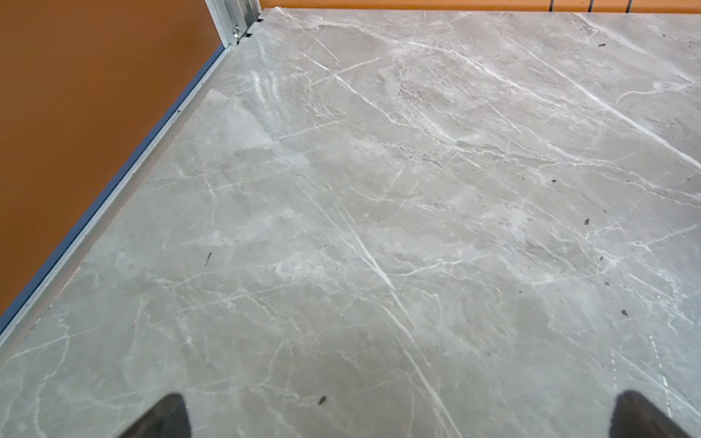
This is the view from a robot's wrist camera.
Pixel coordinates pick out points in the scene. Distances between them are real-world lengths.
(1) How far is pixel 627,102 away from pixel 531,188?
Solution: 4.4 in
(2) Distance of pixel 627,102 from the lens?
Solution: 11.1 in
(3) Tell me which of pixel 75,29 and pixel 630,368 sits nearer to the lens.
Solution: pixel 630,368
